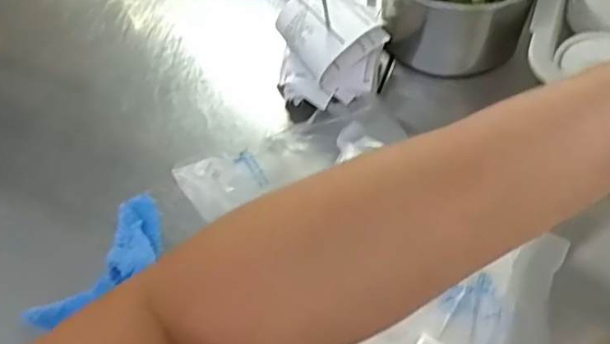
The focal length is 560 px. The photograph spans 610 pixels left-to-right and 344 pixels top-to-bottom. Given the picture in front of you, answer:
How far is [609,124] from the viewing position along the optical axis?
19.3 centimetres

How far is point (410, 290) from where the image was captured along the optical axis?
0.752 ft

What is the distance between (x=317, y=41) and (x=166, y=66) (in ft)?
0.630

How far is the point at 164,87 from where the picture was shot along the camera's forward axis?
59.4 cm

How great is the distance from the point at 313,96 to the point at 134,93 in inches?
7.84

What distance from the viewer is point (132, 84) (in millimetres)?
594

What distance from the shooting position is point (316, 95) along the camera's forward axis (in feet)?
1.730

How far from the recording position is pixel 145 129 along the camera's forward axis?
1.933 ft

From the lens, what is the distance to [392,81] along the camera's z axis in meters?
0.573

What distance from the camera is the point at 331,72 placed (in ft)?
1.663

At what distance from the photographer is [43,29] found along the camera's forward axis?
72.4 centimetres

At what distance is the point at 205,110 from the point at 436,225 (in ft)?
1.332

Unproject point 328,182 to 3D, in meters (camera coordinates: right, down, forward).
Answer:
(0.010, 0.003, 0.227)

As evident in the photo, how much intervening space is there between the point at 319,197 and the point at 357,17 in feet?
1.064

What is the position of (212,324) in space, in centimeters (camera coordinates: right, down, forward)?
(-3.4, 5.5, 22.0)

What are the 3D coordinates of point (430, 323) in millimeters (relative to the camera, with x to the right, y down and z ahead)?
(94, 110, 433)
